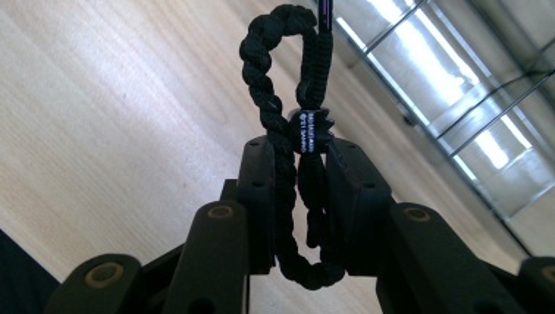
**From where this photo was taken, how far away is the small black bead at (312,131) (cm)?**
9.1 centimeters

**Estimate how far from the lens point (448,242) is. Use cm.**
6.2 centimeters

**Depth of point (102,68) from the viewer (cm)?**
16.1 centimeters

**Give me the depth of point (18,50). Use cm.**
16.0 centimeters

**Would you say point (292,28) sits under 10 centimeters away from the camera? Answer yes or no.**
Yes

